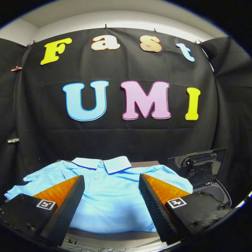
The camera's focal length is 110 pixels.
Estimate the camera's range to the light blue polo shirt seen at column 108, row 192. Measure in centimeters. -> 19.4
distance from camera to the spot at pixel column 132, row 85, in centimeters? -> 75.7
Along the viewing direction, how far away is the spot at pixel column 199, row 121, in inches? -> 33.9
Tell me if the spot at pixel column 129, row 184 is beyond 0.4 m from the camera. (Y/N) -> N
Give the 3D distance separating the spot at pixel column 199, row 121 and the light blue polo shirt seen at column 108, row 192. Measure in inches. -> 38.4
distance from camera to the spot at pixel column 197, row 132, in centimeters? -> 87.6
